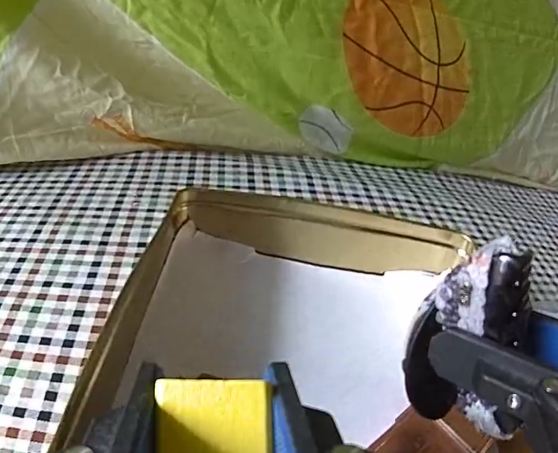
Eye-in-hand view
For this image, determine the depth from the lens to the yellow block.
9.3 cm
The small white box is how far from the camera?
I can't spot any small white box.
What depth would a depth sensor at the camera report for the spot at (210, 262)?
26.5 cm
